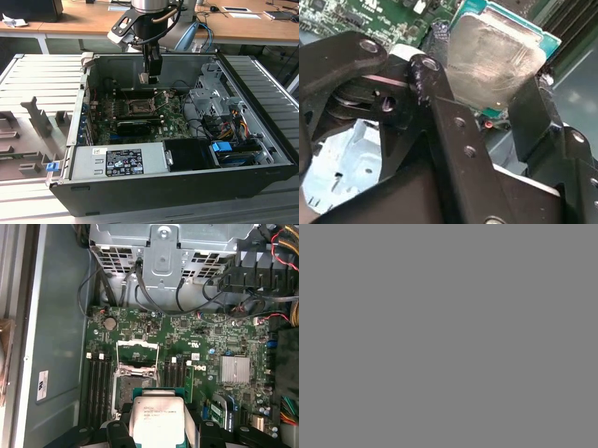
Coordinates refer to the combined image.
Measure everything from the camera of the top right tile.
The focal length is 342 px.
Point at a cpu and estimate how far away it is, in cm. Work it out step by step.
Location: (495, 55)
Opposite edges: (448, 35), (527, 78)
Span in the image = √((527 - 448)² + (78 - 35)²) = 90 px
Real span ≈ 4.0 cm
Distance from the camera = focal length · real span / span in the image = 342 · 4.0 / 90 = 15.2 cm
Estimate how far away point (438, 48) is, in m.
0.13
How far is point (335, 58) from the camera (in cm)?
9.0
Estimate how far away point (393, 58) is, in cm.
11.7
